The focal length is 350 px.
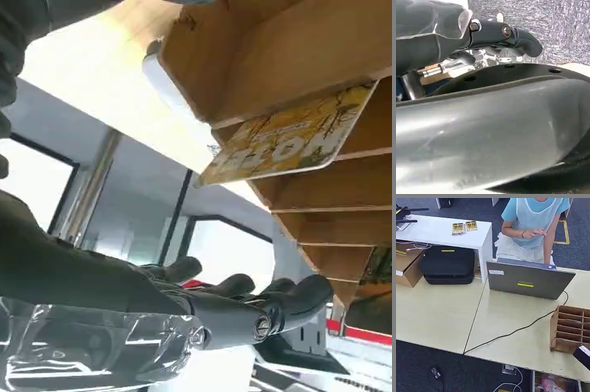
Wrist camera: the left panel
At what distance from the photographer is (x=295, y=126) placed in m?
0.105

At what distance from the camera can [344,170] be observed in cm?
14.8

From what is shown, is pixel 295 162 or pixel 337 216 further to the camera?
pixel 337 216

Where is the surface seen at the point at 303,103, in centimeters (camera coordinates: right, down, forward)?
(3.6, -3.1, 11.4)

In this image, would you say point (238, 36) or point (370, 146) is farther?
point (238, 36)

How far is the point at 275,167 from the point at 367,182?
65mm

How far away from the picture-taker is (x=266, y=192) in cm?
16.8

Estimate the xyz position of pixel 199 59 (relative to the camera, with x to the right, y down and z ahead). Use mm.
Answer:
(2, -57, 150)

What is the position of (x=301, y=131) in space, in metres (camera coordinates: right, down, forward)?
(0.031, -0.019, 0.100)

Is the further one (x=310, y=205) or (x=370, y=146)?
(x=310, y=205)

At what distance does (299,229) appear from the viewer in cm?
18.2

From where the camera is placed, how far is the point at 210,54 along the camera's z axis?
15.3 cm

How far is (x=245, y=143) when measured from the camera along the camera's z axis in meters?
0.120

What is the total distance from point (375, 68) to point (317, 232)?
0.321 ft

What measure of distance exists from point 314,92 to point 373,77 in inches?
0.76

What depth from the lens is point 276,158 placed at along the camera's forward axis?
0.097 meters

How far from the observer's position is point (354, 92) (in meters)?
0.098

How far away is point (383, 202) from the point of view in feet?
0.411

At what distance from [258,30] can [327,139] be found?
94mm
